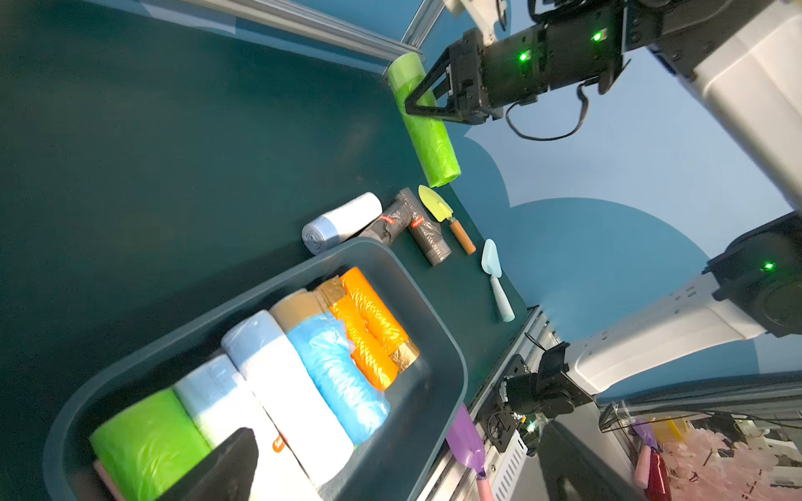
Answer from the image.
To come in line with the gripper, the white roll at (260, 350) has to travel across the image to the right.
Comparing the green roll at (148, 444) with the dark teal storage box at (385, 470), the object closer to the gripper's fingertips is the green roll.
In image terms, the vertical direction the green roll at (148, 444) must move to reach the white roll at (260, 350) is up.
